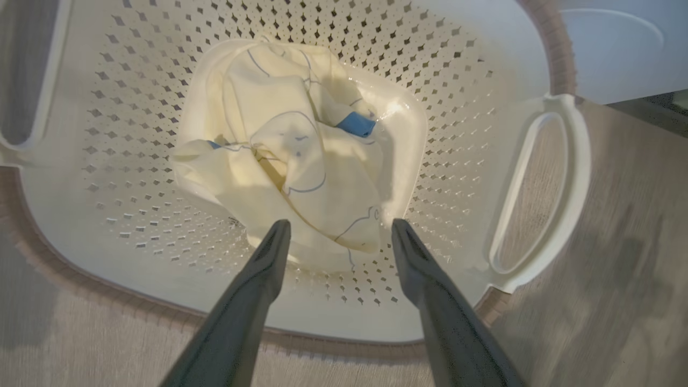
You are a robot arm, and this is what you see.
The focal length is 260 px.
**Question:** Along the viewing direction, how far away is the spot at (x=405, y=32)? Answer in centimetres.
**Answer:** It's roughly 18.6 centimetres from the lens.

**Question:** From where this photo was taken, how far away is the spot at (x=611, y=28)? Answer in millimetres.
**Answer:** Around 155 millimetres.

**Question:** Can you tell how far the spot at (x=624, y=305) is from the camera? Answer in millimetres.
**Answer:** The camera is 370 millimetres from the spot at (x=624, y=305).

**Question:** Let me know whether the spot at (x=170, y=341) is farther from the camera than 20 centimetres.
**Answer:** yes

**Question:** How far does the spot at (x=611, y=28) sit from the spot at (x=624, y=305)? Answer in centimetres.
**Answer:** It comes to 43.2 centimetres.

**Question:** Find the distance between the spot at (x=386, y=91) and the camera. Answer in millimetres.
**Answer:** Around 249 millimetres.

